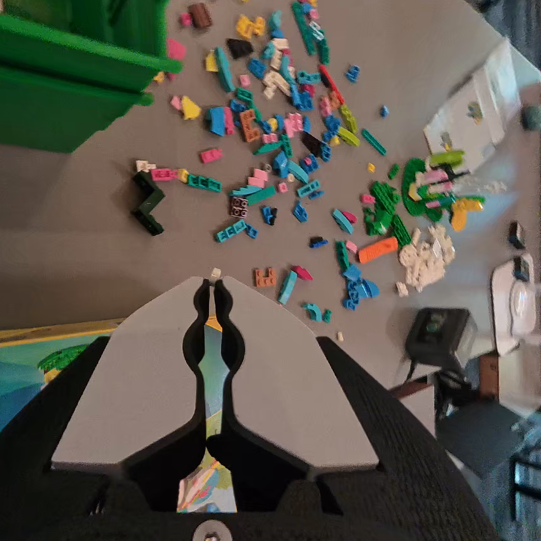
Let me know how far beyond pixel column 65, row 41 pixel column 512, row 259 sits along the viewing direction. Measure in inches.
approximately 26.7 inches
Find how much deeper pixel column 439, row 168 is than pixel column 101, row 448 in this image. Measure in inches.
approximately 17.9 inches
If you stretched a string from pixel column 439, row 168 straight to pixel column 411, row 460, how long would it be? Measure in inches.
approximately 20.1 inches
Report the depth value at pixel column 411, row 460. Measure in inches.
approximately 2.6 inches
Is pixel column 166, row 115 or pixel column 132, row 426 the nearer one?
pixel column 132, row 426
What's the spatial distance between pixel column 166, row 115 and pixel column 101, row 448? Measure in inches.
approximately 10.5 inches
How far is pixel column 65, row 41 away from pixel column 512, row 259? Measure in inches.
approximately 34.0 inches
